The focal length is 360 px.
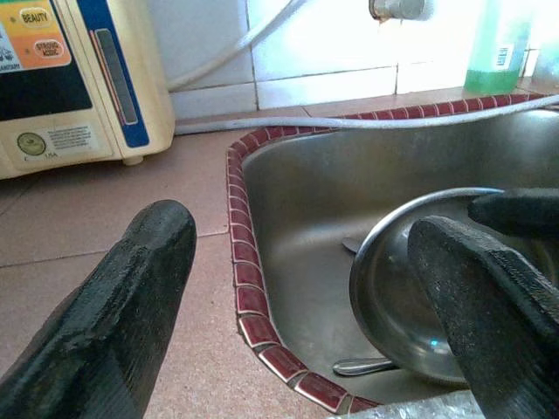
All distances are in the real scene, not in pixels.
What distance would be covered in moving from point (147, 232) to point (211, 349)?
0.316 ft

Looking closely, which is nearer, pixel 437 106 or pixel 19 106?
pixel 19 106

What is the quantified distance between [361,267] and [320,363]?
12.1cm

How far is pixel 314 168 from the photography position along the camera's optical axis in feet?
1.346

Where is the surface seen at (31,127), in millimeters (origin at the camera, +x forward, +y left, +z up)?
(266, 190, 63)

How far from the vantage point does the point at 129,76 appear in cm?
26.6

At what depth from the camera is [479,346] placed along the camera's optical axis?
73 millimetres

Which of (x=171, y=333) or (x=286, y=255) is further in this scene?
(x=286, y=255)

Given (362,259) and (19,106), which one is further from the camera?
(19,106)

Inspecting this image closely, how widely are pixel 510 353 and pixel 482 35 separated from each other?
476 millimetres

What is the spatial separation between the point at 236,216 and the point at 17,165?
0.185 meters

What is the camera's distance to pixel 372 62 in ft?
1.497

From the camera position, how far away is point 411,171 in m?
0.433

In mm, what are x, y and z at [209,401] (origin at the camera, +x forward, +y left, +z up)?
(136, 28, -76)

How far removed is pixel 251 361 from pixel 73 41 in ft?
0.809

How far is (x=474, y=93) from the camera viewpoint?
17.76 inches

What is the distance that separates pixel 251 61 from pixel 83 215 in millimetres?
273

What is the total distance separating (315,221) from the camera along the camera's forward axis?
437 mm

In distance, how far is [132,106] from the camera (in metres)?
0.277

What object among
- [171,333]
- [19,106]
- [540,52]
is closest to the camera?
[171,333]

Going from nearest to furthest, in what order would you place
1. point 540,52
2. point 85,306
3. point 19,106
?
point 85,306
point 19,106
point 540,52

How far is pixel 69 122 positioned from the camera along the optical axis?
27.0cm

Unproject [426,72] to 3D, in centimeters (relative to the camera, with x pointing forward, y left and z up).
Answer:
(47.5, -20.1, 18.8)
